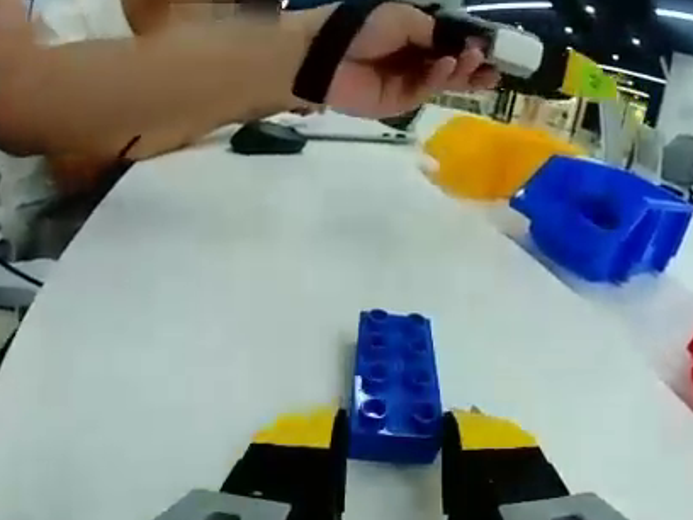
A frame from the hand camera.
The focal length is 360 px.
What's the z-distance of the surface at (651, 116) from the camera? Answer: 340.7 centimetres.
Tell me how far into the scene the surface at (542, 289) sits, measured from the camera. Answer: 22.3 centimetres.
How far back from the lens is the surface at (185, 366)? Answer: 14.2 centimetres.
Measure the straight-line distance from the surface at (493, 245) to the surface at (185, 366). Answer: 24.0 centimetres.
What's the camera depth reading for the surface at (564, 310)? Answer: 20.4 centimetres.
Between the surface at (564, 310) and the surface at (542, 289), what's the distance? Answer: 2.4 centimetres.
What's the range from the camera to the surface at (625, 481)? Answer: 9.4 centimetres.
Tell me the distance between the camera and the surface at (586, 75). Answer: 17.0 centimetres.
